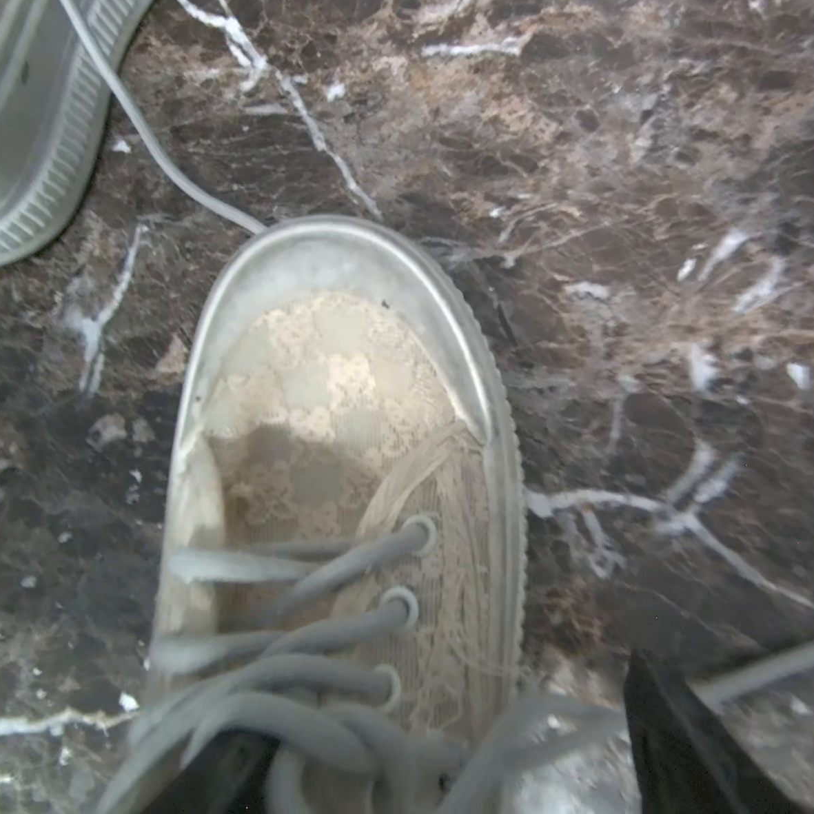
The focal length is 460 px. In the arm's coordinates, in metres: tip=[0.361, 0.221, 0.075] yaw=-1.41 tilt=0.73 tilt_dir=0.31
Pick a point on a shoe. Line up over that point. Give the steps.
Shoe: at (331, 389)
Going straight down, the gripper lands at: (489, 627)
Gap right in the picture ~ -0.038 m
Gap up in the picture ~ 0.061 m
Picture right, in the arm's axes = (cos(yaw), sin(yaw)) = (cos(-1.41), sin(-1.41)) = (0.160, -0.987)
Picture up, in the arm's axes = (-sin(yaw), cos(yaw)) = (0.987, 0.160)
Move = gap right * picture right + gap up * picture up = -0.038 * (0.160, -0.987) + 0.061 * (0.987, 0.160) = (0.054, 0.047) m
Target = tip + move = (0.361, 0.221) + (0.054, 0.047) = (0.415, 0.268) m
Length of the move = sqrt(0.054**2 + 0.047**2) = 0.072 m
Lined up already (within 0.02 m)? 0.072 >= 0.02, so no
